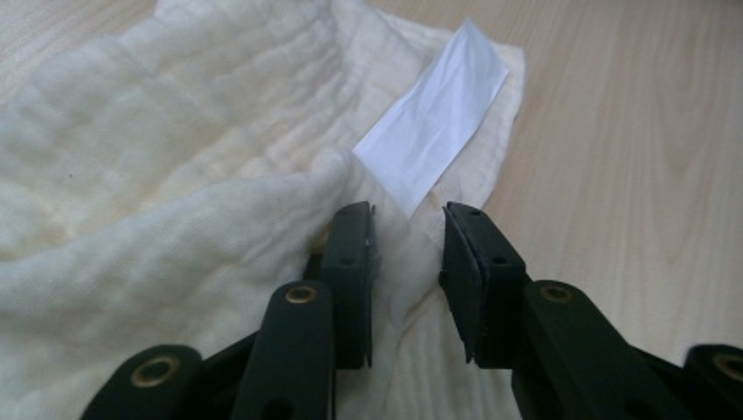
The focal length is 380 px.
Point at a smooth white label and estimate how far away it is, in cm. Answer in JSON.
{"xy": [433, 114], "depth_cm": 14.3}
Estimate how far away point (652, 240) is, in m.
0.143
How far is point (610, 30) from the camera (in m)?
0.197
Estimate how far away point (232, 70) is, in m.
0.105
